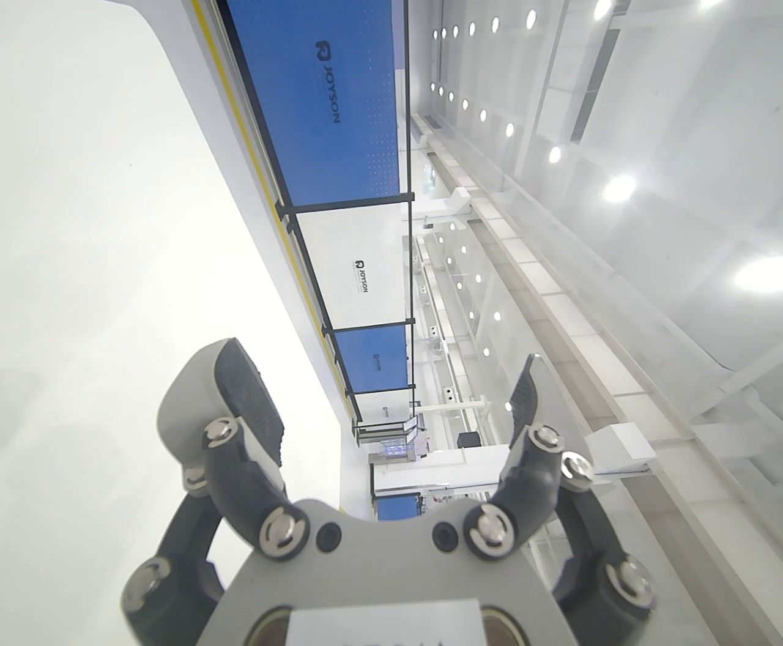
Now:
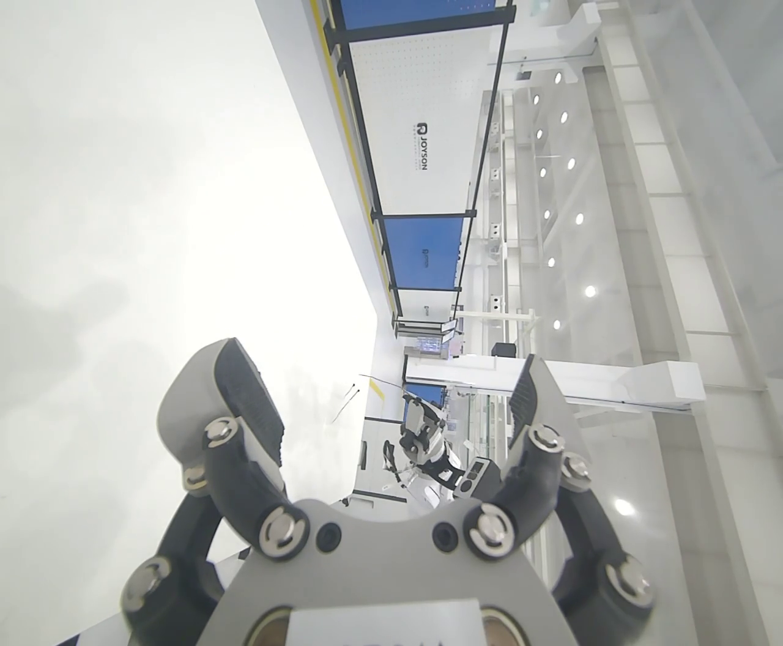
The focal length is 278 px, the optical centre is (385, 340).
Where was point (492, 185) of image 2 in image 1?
[422, 297]
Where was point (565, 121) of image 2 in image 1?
[465, 251]
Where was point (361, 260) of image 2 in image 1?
[316, 373]
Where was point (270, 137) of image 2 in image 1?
[250, 290]
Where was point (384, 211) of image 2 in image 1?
[334, 327]
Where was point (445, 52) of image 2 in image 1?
[369, 214]
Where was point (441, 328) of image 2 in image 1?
[404, 427]
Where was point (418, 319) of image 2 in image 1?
[379, 421]
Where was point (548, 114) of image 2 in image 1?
[452, 248]
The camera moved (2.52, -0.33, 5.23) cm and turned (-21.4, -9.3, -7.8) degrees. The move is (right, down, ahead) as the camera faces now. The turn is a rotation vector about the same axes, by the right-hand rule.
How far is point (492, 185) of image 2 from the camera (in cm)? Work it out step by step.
Same point in image 1: (422, 297)
Lens distortion: small
Corrected for the turn = (422, 297) rotated by (21.4, 9.3, 7.8) degrees = (493, 184)
Shift in x = 493 - 492 = 1 px, too small to triangulate
Depth ≈ 512.3 cm
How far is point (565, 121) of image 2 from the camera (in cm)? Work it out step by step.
Same point in image 1: (465, 251)
Lens distortion: small
Corrected for the turn = (465, 251) rotated by (21.4, 9.3, 7.8) degrees = (566, 121)
Shift in x = 566 - 565 = 1 px, too small to triangulate
Depth ≈ 449.4 cm
